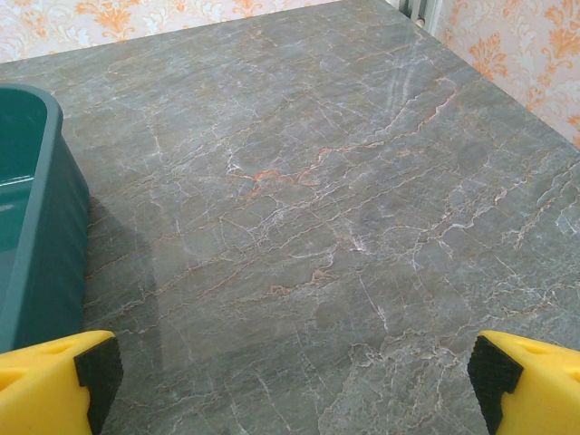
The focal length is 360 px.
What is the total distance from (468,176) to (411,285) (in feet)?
0.302

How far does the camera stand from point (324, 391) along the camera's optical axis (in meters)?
0.148

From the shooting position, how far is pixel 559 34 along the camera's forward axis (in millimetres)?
290

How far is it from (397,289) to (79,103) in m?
0.301

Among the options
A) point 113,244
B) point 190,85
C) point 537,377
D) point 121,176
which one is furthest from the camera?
point 190,85

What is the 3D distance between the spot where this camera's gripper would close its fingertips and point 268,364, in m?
0.071

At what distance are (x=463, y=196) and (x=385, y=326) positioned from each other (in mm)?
100

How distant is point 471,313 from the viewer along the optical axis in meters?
0.166

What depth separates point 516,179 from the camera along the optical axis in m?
0.219

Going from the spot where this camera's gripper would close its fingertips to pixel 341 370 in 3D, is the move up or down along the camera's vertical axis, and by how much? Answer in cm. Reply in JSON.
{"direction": "down", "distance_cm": 3.2}

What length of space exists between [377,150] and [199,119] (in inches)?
5.51

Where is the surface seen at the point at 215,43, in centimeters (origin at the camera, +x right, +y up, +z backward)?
(-8.1, 17.8, -36.4)

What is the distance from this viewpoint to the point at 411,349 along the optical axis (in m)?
0.157

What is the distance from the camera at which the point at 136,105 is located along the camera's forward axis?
29.7cm

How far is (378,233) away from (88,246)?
167mm

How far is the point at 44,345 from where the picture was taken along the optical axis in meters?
0.080

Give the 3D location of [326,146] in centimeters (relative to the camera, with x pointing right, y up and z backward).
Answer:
(2.3, 4.8, -24.9)

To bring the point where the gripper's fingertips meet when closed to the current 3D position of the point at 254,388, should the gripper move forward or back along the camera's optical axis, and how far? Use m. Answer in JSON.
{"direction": "forward", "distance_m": 0.057}

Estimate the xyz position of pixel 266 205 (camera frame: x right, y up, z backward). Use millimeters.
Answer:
(-16, 6, -217)

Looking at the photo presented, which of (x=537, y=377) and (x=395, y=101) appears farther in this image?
(x=395, y=101)

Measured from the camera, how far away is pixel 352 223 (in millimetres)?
204

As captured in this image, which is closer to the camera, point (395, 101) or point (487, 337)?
point (487, 337)

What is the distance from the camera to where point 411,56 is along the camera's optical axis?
0.325m

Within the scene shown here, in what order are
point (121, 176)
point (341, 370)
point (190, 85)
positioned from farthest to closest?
point (190, 85) → point (121, 176) → point (341, 370)

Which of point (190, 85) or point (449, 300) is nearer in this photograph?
point (449, 300)

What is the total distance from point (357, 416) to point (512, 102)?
0.256 m

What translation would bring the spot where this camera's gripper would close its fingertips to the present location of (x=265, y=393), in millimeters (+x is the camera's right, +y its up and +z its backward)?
(-12, -41, -56)
